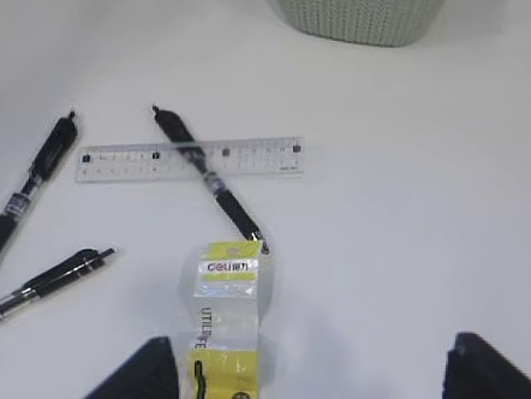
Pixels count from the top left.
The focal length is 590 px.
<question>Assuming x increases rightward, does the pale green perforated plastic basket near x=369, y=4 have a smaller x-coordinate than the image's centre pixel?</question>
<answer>no</answer>
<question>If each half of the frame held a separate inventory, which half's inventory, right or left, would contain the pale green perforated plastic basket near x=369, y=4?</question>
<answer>right</answer>
